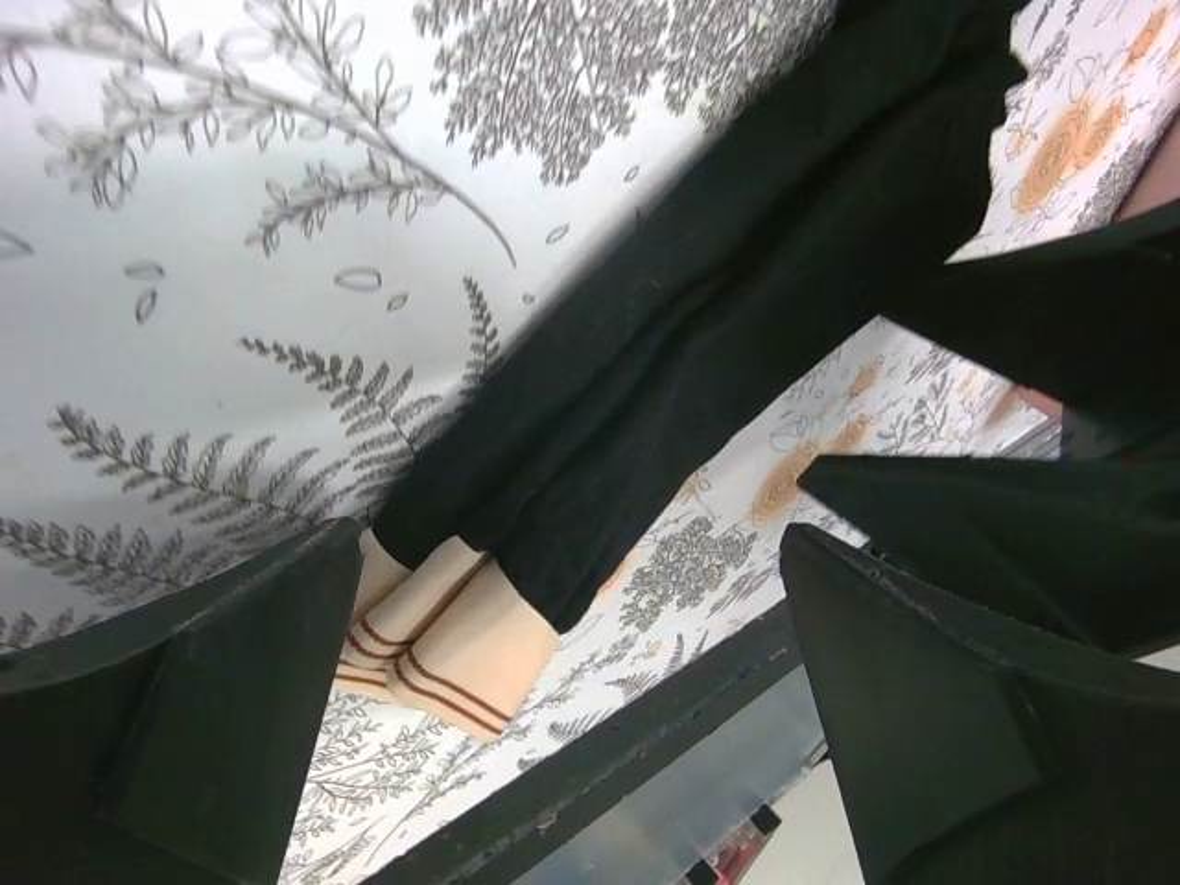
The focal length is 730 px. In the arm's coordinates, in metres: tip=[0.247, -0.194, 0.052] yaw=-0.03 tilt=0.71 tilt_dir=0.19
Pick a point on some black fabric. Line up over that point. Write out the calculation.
Black fabric: pixel (841, 188)
Where the gripper would land: (499, 473)
Gap right in the picture ~ 0.096 m
Gap up in the picture ~ 0.044 m
Picture right, in the arm's axes = (cos(yaw), sin(yaw)) = (cos(-0.03), sin(-0.03)) = (1.000, -0.030)
Picture up, in the arm's axes = (-sin(yaw), cos(yaw)) = (0.030, 1.000)
Move = gap right * picture right + gap up * picture up = 0.096 * (1.000, -0.030) + 0.044 * (0.030, 1.000) = (0.097, 0.041) m
Goal = tip + move = (0.247, -0.194) + (0.097, 0.041) = (0.344, -0.153) m
Length of the move = sqrt(0.097**2 + 0.041**2) = 0.105 m
Lined up before the move (within 0.02 m)? 0.105 >= 0.02, so no
